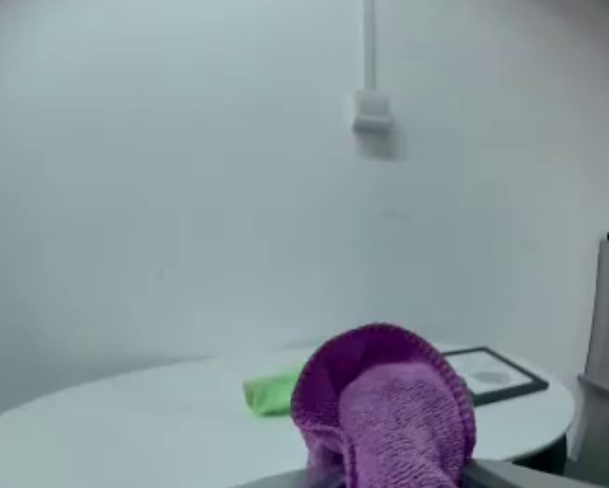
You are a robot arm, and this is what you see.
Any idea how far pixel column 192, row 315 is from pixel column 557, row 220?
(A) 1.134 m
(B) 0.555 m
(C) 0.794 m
A
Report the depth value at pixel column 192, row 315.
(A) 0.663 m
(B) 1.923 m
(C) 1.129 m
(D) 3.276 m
A
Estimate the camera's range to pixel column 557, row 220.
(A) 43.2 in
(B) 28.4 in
B
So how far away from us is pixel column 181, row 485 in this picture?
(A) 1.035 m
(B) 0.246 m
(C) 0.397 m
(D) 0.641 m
B
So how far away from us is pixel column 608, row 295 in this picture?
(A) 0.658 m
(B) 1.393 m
A
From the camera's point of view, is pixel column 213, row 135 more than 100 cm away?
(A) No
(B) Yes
A
